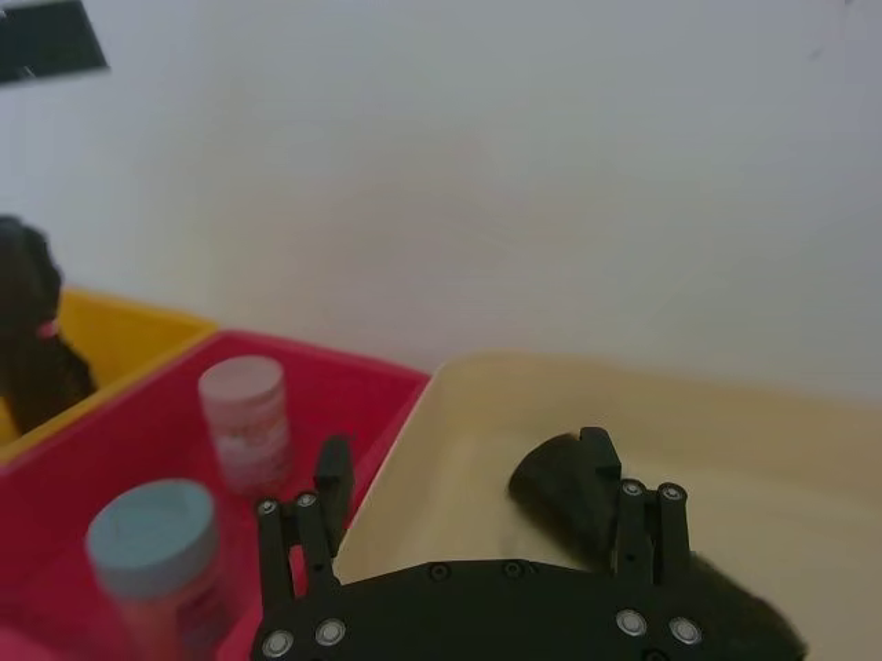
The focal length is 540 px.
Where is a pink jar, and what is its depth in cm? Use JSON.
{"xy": [243, 389], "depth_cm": 32.5}
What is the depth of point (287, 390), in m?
0.406
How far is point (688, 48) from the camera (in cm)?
31.2
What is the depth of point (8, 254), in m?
0.325
